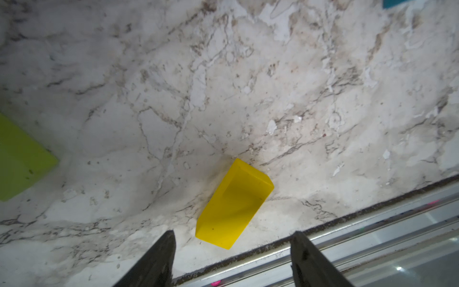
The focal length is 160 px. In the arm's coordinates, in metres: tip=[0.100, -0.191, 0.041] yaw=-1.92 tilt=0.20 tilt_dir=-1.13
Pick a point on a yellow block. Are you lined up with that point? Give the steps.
Yellow block: at (246, 186)
Spot straight below the gripper: (228, 218)
Offset right in the image ~ 0.011 m
Offset up in the image ~ 0.023 m
Image right, in the arm's axes = (cos(yaw), sin(yaw)) = (cos(-1.92), sin(-1.92)) = (-0.342, -0.940)
Image up, in the arm's axes = (-sin(yaw), cos(yaw)) = (0.940, -0.342)
Move = offset right * image right + offset up * image up = 0.011 * (-0.342, -0.940) + 0.023 * (0.940, -0.342) = (0.018, -0.018) m
New position = tip + move = (0.100, -0.191) + (0.018, -0.018) = (0.118, -0.209) m
Length of the move = sqrt(0.018**2 + (-0.018)**2) = 0.025 m
Lined up (within 0.02 m)? 0.025 >= 0.02, so no
